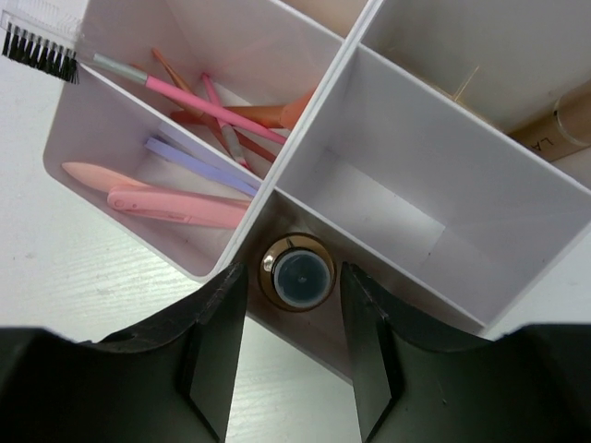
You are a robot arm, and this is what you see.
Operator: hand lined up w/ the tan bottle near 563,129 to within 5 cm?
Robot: no
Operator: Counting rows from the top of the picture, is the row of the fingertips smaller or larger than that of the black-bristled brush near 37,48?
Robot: larger
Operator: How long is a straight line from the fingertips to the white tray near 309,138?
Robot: 5.3 cm
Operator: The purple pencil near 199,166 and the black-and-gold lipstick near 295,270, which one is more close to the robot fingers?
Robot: the black-and-gold lipstick
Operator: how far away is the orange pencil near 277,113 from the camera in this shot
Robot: 17.3 cm
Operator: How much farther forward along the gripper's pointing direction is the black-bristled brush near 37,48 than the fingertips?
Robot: 5.1 cm
